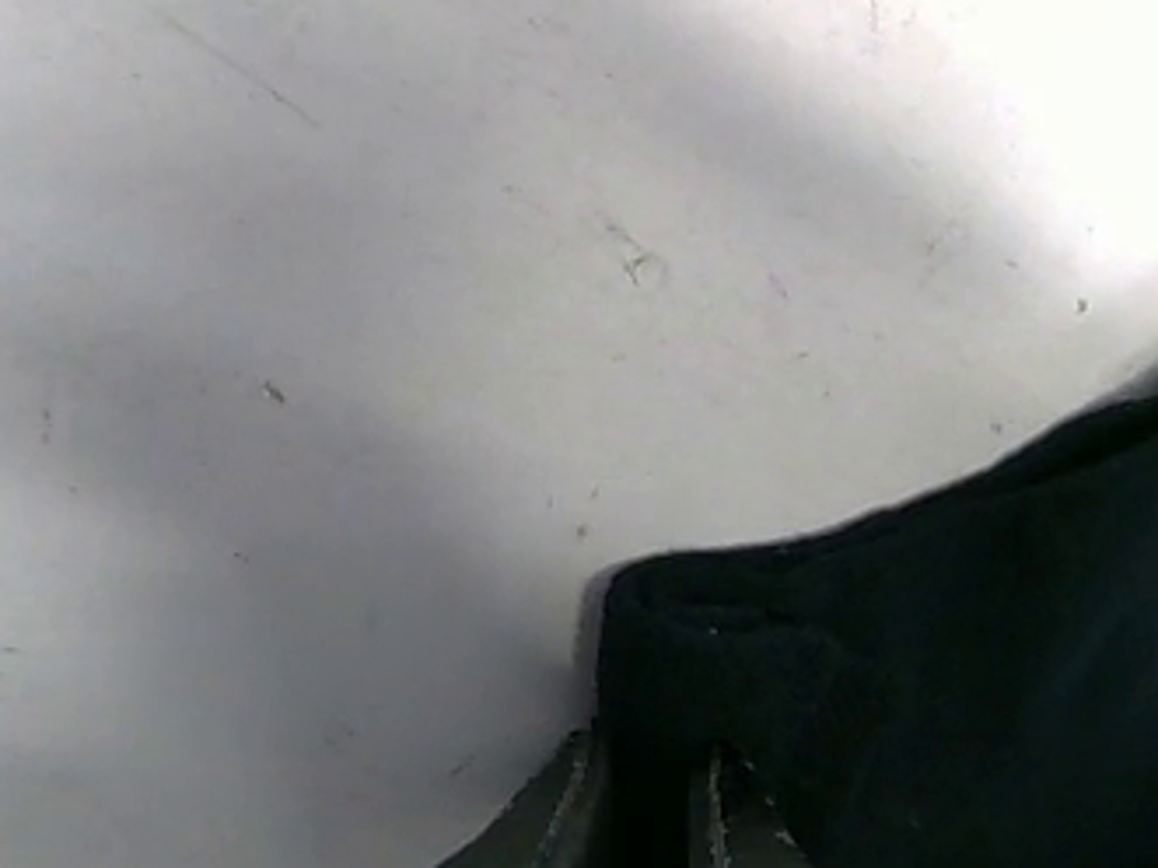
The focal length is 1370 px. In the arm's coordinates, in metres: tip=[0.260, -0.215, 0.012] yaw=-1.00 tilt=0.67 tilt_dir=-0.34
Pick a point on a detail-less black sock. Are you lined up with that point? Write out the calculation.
Detail-less black sock: pixel (1026, 698)
Going straight down, the gripper lands at: (641, 754)
Offset right in the picture ~ 0.055 m
Offset up in the picture ~ -0.008 m, ignoring height (the point only appears above the landing spot because of the viewpoint)
Picture right, in the arm's axes = (cos(yaw), sin(yaw)) = (cos(-1.00), sin(-1.00)) = (0.540, -0.841)
Picture up, in the arm's axes = (-sin(yaw), cos(yaw)) = (0.841, 0.540)
Move = offset right * picture right + offset up * picture up = 0.055 * (0.540, -0.841) + (-0.008) * (0.841, 0.540) = (0.023, -0.051) m
New position = tip + move = (0.260, -0.215) + (0.023, -0.051) = (0.283, -0.266) m
Length of the move = sqrt(0.023**2 + (-0.051)**2) = 0.056 m
Lined up (within 0.02 m)? 0.056 >= 0.02, so no
